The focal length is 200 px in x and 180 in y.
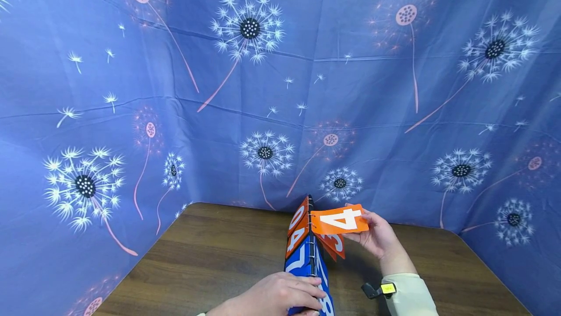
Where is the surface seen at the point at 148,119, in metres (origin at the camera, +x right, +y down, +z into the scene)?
(-0.325, -0.110, 0.519)

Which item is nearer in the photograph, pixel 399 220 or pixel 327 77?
pixel 327 77

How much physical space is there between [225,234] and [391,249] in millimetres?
485

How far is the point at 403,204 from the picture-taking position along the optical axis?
2.391 ft

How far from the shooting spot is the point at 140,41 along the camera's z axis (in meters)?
0.503

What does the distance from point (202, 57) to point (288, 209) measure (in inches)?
24.31

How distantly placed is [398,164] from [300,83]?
42.6 cm

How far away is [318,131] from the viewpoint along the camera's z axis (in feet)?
1.986

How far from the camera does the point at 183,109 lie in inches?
24.99

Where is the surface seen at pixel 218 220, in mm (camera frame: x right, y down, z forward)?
(-209, 253, 748)

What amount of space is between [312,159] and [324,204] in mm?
208

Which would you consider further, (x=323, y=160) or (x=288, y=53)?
(x=323, y=160)

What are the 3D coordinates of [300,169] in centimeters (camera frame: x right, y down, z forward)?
(8.2, 4.1, 67.4)

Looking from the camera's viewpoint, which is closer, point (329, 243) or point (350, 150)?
point (329, 243)

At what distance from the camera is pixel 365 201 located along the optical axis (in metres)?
0.727

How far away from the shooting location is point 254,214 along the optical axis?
0.812 m

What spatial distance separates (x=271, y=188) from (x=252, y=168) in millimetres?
103

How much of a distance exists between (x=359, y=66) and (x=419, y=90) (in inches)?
7.45

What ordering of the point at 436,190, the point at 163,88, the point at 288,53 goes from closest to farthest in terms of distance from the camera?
the point at 288,53 → the point at 163,88 → the point at 436,190

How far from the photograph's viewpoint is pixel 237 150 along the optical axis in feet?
2.218

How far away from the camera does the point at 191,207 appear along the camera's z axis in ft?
2.740

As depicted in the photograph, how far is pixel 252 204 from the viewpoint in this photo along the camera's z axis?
2.614 ft

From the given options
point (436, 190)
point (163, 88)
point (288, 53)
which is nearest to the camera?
point (288, 53)
